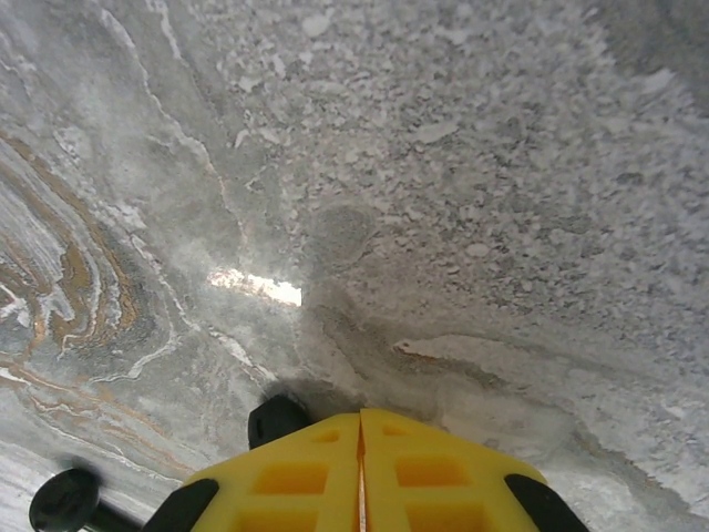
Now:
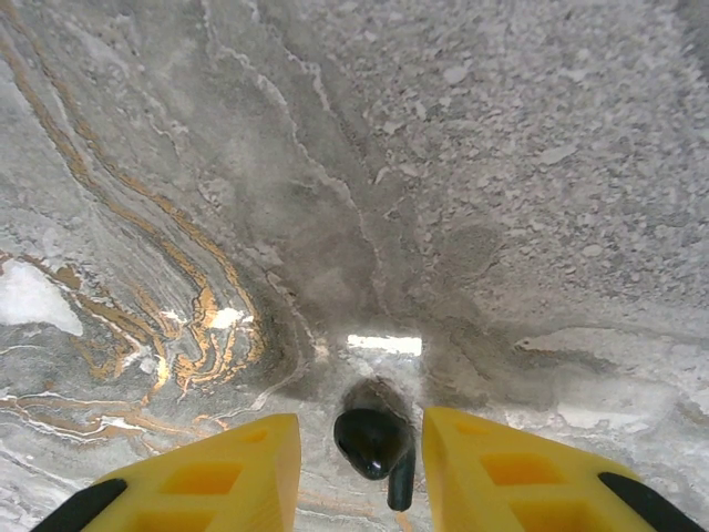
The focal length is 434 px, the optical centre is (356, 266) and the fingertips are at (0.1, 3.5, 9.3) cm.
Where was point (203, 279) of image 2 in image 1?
[68, 235]
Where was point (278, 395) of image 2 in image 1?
[153, 365]
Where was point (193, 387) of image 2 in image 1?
[70, 346]
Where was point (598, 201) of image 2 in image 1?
[484, 192]
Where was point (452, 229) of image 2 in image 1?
[320, 209]
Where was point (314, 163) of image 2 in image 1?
[168, 118]
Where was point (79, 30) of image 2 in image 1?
out of view
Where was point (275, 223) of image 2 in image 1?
[135, 182]
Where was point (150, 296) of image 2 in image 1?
[18, 247]
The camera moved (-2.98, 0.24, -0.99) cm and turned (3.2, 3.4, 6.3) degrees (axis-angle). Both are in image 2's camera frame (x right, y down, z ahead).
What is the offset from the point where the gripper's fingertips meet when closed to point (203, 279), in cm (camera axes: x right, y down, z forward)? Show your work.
Match in image 1: (68, 235)
Lens distortion: small
Corrected for the turn = (68, 235) rotated by (-3.2, -3.4, -6.3) degrees = (29, 293)
Parallax in x = 29 - 203 = -174 px
Pixels from centre = 29 - 356 = -327 px
Depth = (focal length × move right - pixels from centre × move ahead) / parallax = (434 × (-2.98) - (-327) × (-0.99)) / (-174) = (-1293.32 - 323.73) / (-174) = -1617.05 / (-174) = 9.3 cm
Right of the camera = (x - centre x) × depth / focal length = (203 - 356) × 9.3 / 434 = -3.3 cm
Down from the camera = (y - centre y) × depth / focal length = (279 - 266) × 9.3 / 434 = 0.3 cm
From the fingertips = (right, down, depth) - fingertips = (-3.3, 0.3, 9.3) - (0.1, 3.5, 9.3) = (-3.4, -3.2, 0.0) cm
If I closed now, would that point be between the fingertips? no
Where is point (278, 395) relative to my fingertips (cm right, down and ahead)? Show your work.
Match in image 1: (153, 365)
Lens distortion: small
Corrected for the turn = (153, 365) rotated by (-3.2, -3.4, -6.3) degrees = (131, 419)
Parallax in x = 131 - 278 = -147 px
Pixels from centre = 131 - 356 = -225 px
Depth = (focal length × move right - pixels from centre × move ahead) / parallax = (434 × (-2.98) - (-225) × (-0.99)) / (-147) = (-1293.32 - 222.75) / (-147) = -1516.07 / (-147) = 10.3 cm
Right of the camera = (x - centre x) × depth / focal length = (278 - 356) × 10.3 / 434 = -1.9 cm
Down from the camera = (y - centre y) × depth / focal length = (395 - 266) × 10.3 / 434 = 3.1 cm
From the fingertips = (right, down, depth) - fingertips = (-1.9, 3.1, 10.3) - (0.1, 3.5, 9.3) = (-2.0, -0.4, 1.0) cm
If I closed now, would that point be between the fingertips? maybe
